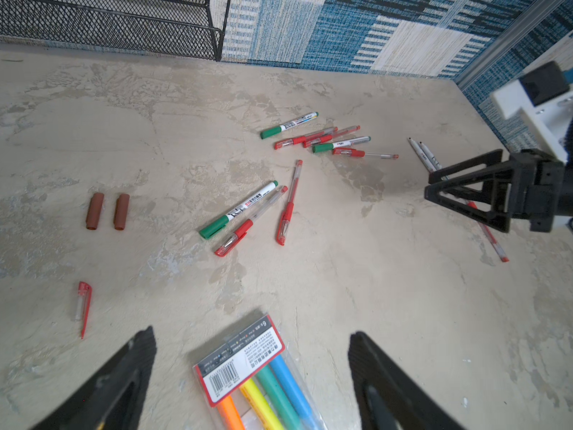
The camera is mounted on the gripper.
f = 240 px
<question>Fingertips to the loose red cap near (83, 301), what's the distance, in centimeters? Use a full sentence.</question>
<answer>Distance from the claw tips to the loose red cap near (83, 301) is estimated at 23.6 cm.</answer>
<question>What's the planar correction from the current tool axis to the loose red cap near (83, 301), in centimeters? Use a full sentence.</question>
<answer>To line the gripper up with the loose red cap near (83, 301) in its own frame, it should move 17.2 cm left and 10.6 cm down.</answer>
